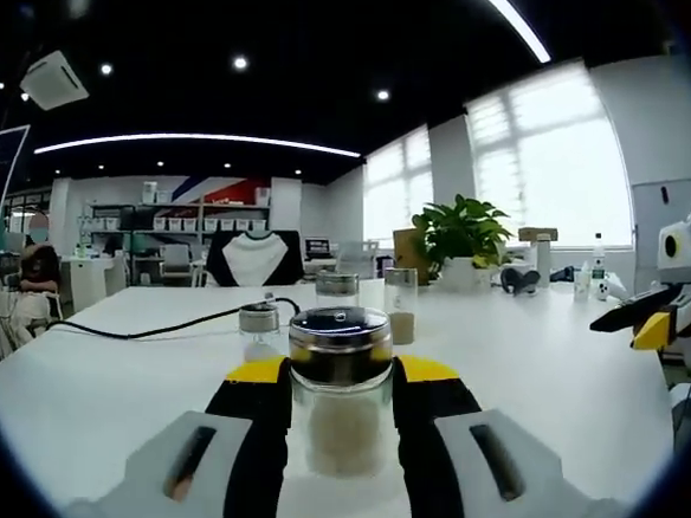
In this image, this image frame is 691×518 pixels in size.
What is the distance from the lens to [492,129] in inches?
81.32

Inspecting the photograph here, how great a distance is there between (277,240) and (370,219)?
3.218 meters

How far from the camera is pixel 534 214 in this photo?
1.794 m

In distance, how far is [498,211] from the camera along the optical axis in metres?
0.769

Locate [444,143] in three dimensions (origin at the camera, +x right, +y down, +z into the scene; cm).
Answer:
(122.9, -141.6, 267.3)

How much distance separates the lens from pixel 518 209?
194.1 centimetres

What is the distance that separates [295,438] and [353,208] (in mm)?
4730

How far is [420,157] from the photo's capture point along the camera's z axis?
3.109m

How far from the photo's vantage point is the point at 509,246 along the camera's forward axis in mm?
2028

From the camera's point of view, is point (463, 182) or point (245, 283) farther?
point (463, 182)

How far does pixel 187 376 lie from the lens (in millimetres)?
230

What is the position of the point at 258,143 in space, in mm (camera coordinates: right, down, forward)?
(-1617, -2126, 4062)

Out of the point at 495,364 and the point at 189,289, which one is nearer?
the point at 495,364

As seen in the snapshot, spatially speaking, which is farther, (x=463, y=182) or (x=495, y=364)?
(x=463, y=182)

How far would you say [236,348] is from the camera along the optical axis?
1.117ft

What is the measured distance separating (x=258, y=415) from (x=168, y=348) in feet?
1.141

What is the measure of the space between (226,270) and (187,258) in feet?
11.063

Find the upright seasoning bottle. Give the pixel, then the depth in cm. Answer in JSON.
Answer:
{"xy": [338, 383], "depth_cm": 9.3}
